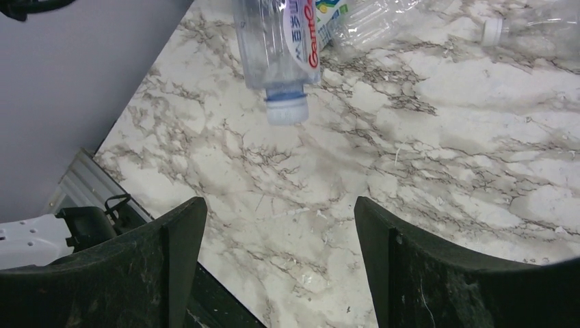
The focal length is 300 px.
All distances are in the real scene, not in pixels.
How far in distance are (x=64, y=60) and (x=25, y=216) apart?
349mm

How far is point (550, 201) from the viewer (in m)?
0.336

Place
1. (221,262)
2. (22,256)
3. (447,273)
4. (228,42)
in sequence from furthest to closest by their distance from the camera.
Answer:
(228,42), (221,262), (22,256), (447,273)

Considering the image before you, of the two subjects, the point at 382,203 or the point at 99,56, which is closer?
the point at 382,203

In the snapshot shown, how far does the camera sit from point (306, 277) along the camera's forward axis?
1.357ft

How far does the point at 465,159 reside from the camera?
0.377 m

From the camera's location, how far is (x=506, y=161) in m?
0.360

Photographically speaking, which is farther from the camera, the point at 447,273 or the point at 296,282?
the point at 296,282

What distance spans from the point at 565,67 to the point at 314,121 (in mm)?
324

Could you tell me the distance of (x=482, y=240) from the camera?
1.149ft

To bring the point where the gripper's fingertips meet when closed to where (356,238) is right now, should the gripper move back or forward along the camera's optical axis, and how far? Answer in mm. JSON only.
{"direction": "forward", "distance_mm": 252}

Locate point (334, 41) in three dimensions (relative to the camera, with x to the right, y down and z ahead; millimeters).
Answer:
(69, -205, 486)

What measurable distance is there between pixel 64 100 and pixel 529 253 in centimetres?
78.9

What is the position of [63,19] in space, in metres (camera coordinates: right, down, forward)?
(-0.401, -0.257, 0.513)

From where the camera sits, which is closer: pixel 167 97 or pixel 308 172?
pixel 308 172

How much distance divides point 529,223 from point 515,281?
0.381m

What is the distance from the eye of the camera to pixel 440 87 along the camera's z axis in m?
0.409

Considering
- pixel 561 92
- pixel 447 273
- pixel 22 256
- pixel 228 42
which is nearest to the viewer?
pixel 447 273

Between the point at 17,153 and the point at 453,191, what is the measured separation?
0.753m

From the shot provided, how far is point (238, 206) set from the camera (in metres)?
0.478

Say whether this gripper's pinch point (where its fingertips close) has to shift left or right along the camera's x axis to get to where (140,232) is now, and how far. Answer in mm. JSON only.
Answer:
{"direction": "left", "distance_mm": 43}

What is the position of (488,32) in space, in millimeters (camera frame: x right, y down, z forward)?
(245, -167, 366)

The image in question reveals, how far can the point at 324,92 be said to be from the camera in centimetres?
47.1

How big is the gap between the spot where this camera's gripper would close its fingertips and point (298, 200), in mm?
297

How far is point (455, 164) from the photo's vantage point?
380mm

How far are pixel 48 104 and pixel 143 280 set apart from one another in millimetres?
650

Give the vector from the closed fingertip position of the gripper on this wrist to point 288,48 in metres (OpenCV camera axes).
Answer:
(0.004, -0.100, 0.056)
